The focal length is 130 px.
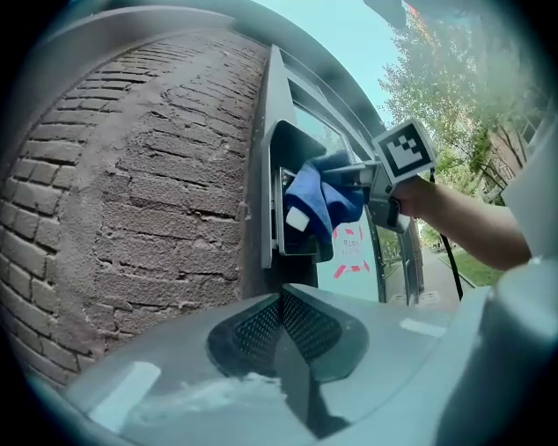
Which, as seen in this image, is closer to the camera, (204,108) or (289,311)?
(289,311)

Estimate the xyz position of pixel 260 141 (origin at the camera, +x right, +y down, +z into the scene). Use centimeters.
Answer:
(-4.5, -19.2, 28.1)

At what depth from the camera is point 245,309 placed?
0.255ft

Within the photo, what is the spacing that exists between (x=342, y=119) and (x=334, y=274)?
1835 millimetres

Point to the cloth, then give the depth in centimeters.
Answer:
[319, 193], 21.5 centimeters

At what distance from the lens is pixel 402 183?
13.4 centimetres

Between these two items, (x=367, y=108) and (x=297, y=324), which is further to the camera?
(x=367, y=108)

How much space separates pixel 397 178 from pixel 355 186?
78 mm

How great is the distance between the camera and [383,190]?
0.153 metres

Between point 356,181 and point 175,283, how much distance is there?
1.219ft

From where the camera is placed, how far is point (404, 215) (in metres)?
0.167

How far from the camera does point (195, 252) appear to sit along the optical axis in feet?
0.794

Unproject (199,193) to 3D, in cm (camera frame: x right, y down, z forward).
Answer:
(-18.2, -6.6, 27.4)

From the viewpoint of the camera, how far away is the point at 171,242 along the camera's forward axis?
220mm

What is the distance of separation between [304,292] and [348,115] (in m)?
3.617

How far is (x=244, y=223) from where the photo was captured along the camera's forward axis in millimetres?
275

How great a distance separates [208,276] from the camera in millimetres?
244

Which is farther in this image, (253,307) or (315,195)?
(315,195)
